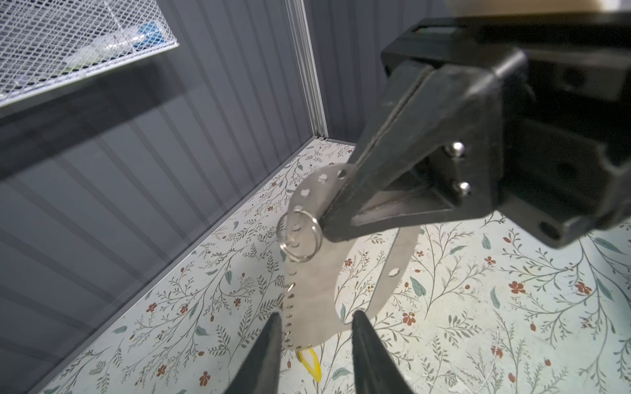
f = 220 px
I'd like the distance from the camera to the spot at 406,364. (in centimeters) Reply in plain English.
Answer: In camera coordinates, the spot at 406,364 has a depth of 29.2 centimeters.
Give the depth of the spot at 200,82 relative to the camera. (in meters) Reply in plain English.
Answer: From the lens, the spot at 200,82 is about 0.482 meters away.
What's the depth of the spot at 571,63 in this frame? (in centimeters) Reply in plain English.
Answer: Seen from the camera, the spot at 571,63 lies at a depth of 6.0 centimeters.
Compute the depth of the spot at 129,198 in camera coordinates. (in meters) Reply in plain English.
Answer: Along the camera's viewing axis, the spot at 129,198 is 0.436 meters out.
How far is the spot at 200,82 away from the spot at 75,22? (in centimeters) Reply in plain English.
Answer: As the crow flies, the spot at 200,82 to the spot at 75,22 is 23.2 centimeters.
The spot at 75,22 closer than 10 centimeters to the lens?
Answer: no
